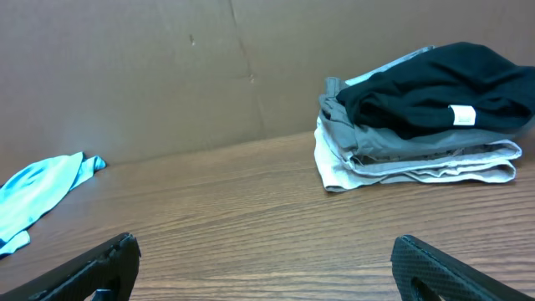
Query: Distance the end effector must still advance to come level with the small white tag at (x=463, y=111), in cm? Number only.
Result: 27.6
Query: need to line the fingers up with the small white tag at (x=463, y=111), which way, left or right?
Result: right
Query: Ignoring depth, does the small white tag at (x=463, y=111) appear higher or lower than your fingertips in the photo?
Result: higher
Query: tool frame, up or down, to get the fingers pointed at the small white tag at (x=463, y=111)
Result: down
